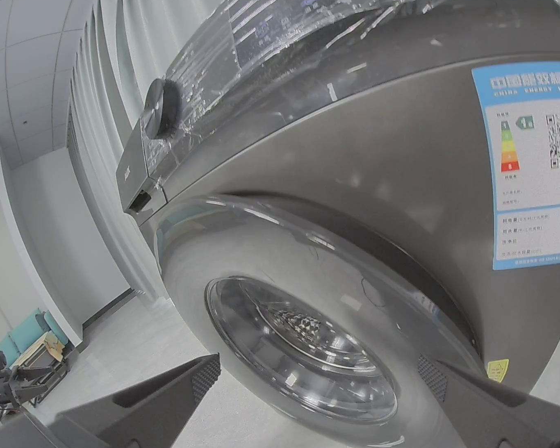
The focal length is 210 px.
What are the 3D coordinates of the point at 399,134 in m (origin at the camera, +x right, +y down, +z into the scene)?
(0.060, -0.048, 0.096)

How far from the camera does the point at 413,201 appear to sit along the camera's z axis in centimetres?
10.5

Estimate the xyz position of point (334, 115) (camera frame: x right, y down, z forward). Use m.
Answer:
(0.029, -0.062, 0.112)

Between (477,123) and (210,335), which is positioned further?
(210,335)

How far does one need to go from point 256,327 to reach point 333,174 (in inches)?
13.83

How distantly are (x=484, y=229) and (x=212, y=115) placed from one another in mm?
196

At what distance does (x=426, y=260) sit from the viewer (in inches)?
4.46

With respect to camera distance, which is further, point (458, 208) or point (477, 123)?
point (458, 208)

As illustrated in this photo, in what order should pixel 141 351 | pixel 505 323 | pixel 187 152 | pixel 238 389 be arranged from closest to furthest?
pixel 505 323 < pixel 187 152 < pixel 238 389 < pixel 141 351

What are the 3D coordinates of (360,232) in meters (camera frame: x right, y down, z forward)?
(0.051, 0.005, 0.129)

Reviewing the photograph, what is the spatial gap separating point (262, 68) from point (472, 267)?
17.6cm

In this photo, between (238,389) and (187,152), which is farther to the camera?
(238,389)

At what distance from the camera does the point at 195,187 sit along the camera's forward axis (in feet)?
0.703

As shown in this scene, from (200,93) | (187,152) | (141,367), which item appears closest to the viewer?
(200,93)

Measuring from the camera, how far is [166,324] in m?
1.641

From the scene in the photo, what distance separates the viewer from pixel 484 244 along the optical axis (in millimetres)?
86

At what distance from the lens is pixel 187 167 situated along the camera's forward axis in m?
0.206

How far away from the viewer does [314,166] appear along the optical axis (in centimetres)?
13.3

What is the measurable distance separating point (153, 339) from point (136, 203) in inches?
65.68

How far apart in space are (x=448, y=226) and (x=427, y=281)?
39mm

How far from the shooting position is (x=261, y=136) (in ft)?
0.474

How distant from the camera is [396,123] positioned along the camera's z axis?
9.4 cm

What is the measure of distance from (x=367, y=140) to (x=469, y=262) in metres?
0.096
